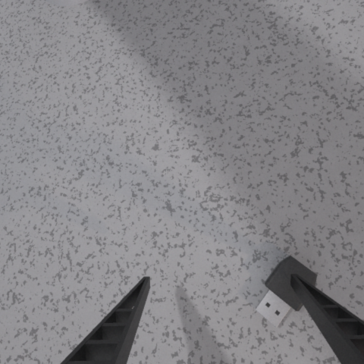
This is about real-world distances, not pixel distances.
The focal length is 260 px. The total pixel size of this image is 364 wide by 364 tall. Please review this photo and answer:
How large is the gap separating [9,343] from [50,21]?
0.801 ft

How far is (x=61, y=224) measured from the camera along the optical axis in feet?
0.570

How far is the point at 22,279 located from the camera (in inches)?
6.72

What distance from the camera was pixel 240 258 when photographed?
0.451 feet

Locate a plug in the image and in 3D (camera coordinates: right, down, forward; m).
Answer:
(283, 290), at (0.048, 0.051, 0.119)

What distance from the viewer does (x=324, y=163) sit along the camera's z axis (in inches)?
5.43

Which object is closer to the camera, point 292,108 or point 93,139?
point 292,108

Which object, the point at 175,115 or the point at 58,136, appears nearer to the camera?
the point at 175,115

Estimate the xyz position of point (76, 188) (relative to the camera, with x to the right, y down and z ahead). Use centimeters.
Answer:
(-7.0, 0.4, 17.8)

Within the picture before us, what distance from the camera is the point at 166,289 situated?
0.144 m

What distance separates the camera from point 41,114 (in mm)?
204

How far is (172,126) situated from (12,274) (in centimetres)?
14.0

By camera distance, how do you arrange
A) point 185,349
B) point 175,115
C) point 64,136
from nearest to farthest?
point 185,349 < point 175,115 < point 64,136

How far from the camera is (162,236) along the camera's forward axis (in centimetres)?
15.3

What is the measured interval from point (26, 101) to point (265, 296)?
220 millimetres

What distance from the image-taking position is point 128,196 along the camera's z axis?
16.6 centimetres

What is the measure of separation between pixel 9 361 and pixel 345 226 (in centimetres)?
20.4

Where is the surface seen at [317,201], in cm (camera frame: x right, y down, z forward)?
(7.2, 1.0, 13.4)
